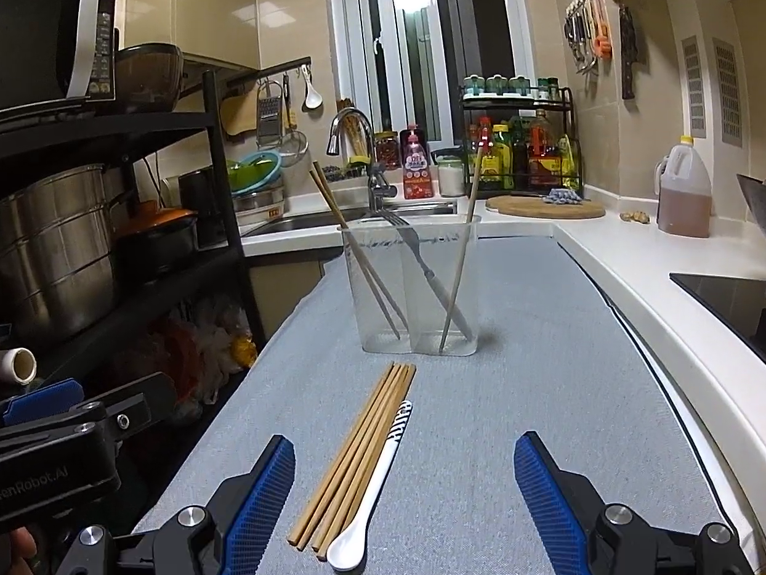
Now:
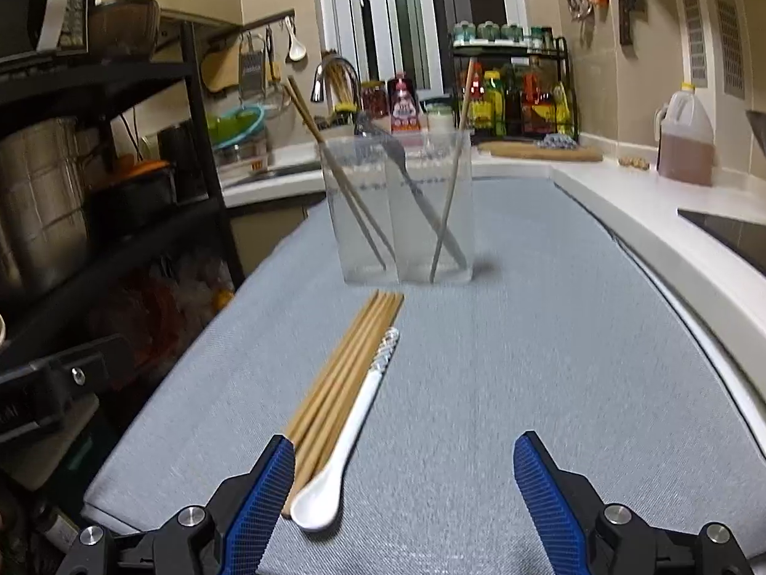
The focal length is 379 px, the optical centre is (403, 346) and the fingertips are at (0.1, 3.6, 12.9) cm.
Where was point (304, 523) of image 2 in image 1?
[336, 564]
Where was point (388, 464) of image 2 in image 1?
[402, 519]
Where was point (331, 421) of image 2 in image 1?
[356, 482]
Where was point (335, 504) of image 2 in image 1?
[361, 551]
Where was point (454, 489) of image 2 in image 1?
[455, 539]
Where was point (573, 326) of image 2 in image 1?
[563, 398]
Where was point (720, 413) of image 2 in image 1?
[686, 474]
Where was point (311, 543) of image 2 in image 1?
out of view
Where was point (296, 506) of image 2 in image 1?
[331, 551]
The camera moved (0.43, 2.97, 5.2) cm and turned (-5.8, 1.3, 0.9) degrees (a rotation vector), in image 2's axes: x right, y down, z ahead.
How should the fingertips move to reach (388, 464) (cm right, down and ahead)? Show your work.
Same point in image 1: (402, 519)
Lens distortion: too large to triangulate
Depth ≈ 20.6 cm
Right of the camera ≈ -0.8 cm
Down from the camera ≈ 6.7 cm
From the fingertips = (right, down, depth) − fingertips = (-0.8, 6.7, 20.6) − (0.1, 3.6, 12.9) = (-0.9, 3.1, 7.7) cm
Between the fingers? no
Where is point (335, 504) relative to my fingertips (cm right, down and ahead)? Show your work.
Same point in image 1: (361, 551)
Lens distortion: large, but it mostly cancels out here
Corrected for the turn = (361, 551) rotated by (5.8, -1.3, -0.9) degrees = (357, 505)
Shift in x = 357 − 335 = 22 px
Pixels from centre = 357 − 403 = -46 px
Depth = (focal length × move right − pixels from centre × move ahead) ÷ shift = (379 × 0.43 − (-46) × 5.2) ÷ 22 = (162.97 − (-239.2)) ÷ 22 = 402.17 ÷ 22 = 18.3 cm
Right of the camera ≈ -3.5 cm
Down from the camera ≈ 8.2 cm
From the fingertips = (right, down, depth) − fingertips = (-3.5, 8.2, 18.3) − (0.1, 3.6, 12.9) = (-3.6, 4.6, 5.4) cm
Between the fingers? no
